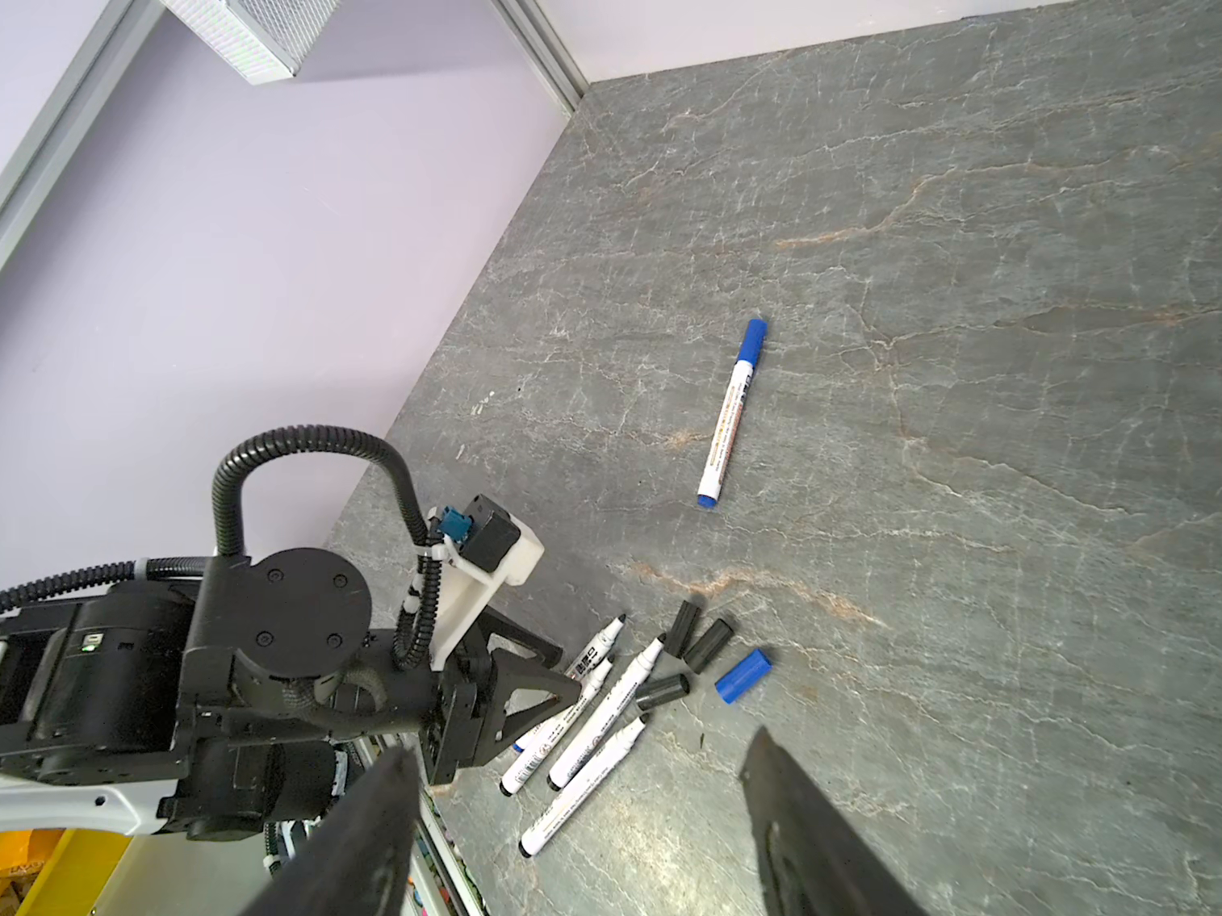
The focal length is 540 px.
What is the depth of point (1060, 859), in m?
0.228
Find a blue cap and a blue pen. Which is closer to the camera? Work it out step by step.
Blue cap: pixel (737, 680), depth ≈ 32.2 cm
Blue pen: pixel (731, 411), depth ≈ 39.1 cm
Depths: 32.2 < 39.1
Closer: blue cap
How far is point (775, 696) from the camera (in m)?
0.318
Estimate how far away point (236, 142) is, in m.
0.552
